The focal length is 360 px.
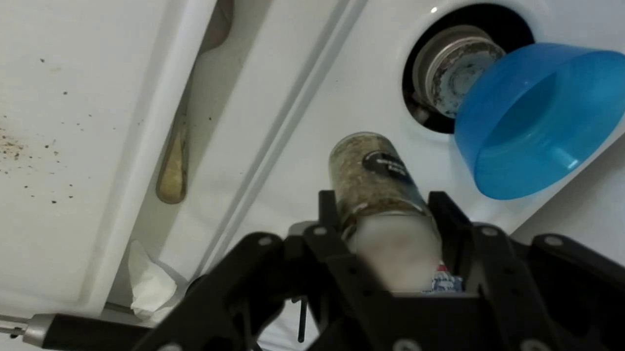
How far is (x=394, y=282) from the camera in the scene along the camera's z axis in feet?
0.480

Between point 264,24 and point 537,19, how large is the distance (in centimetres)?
19.4

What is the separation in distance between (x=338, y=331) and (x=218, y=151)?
21.8 centimetres

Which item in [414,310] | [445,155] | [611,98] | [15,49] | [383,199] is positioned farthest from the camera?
[445,155]

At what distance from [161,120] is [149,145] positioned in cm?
2.0

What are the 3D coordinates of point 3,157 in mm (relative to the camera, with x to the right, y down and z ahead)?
(-191, -11, 225)

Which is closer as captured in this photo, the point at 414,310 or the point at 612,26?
the point at 414,310

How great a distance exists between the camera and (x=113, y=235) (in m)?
0.270

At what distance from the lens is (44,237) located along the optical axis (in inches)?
10.41

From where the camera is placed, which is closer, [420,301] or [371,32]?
[420,301]

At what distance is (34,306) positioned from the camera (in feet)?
1.009

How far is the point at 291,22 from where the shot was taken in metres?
0.230

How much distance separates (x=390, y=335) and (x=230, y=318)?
0.039 meters

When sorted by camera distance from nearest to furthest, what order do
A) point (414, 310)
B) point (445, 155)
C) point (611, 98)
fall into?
point (414, 310), point (611, 98), point (445, 155)

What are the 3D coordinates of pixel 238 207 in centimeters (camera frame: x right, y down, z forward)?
(-6.7, 2.9, 32.7)

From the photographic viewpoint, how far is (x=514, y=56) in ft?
0.781

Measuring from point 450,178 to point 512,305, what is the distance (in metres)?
0.269

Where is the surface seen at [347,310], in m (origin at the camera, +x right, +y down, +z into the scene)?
(0.008, 0.031, 0.084)

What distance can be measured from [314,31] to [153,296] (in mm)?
274

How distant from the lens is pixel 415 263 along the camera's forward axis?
0.467ft

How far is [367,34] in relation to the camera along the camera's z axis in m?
0.258

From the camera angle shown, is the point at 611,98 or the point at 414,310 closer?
the point at 414,310

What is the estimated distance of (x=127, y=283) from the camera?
33.5cm
